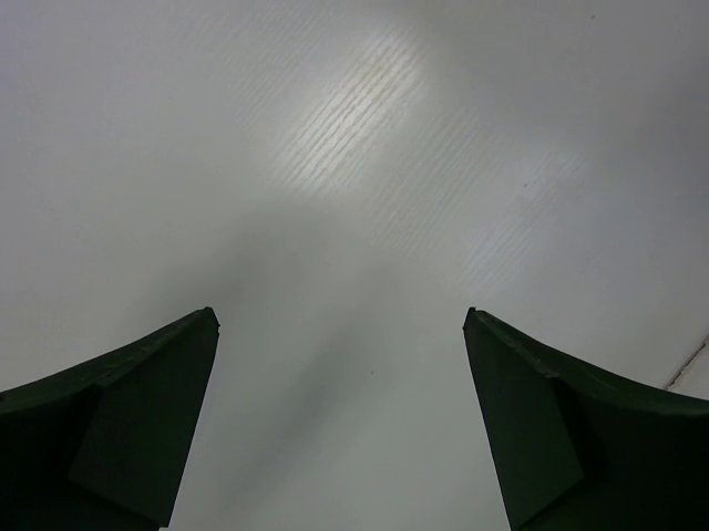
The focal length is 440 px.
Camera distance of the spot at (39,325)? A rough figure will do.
Approx. 27 cm
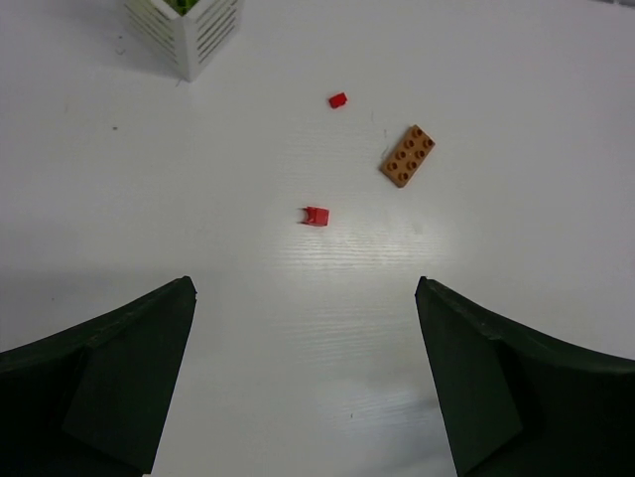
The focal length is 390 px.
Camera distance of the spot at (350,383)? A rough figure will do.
Approx. 40 cm
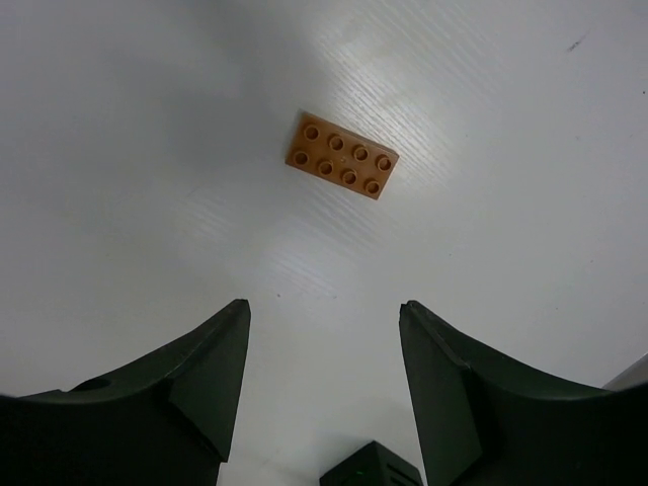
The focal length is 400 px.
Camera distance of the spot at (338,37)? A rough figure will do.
Approx. 22 cm
